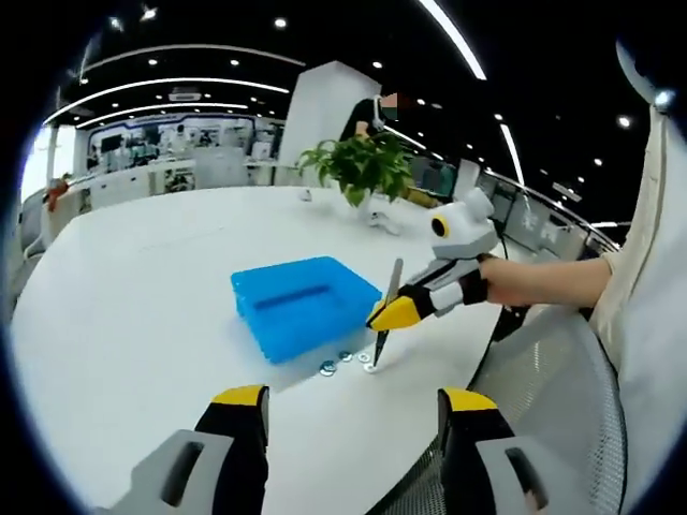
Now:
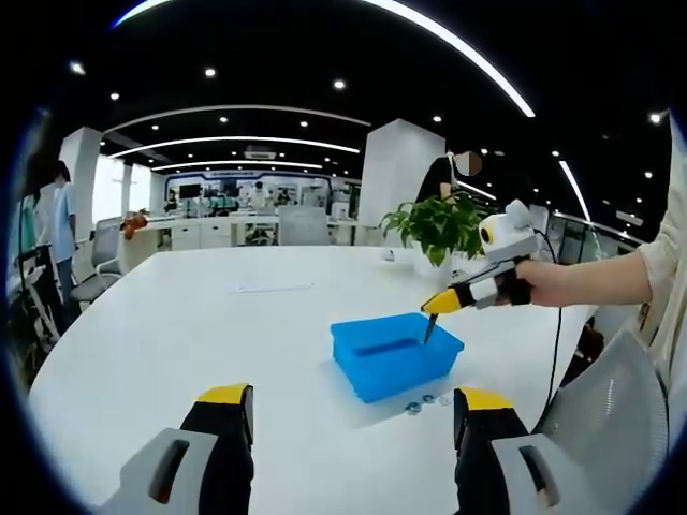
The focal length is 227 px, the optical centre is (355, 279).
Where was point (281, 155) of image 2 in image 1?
[207, 95]
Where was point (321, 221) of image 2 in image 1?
[240, 162]
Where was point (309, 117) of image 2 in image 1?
[241, 55]
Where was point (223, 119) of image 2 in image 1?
[151, 62]
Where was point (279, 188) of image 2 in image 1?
[201, 130]
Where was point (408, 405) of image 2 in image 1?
[322, 364]
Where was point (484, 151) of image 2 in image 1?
[421, 102]
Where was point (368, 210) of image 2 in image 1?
[291, 151]
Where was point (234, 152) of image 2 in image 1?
[159, 96]
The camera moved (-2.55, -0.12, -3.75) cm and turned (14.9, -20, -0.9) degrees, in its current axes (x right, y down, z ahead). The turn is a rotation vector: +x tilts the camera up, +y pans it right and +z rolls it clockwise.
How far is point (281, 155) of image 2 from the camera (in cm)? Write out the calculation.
In image 1: (207, 95)
Lens distortion: too large to triangulate
Depth by eye ~ 449.0 cm
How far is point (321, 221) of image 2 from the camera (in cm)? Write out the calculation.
In image 1: (240, 162)
Lens distortion: too large to triangulate
Depth by eye ~ 189.1 cm
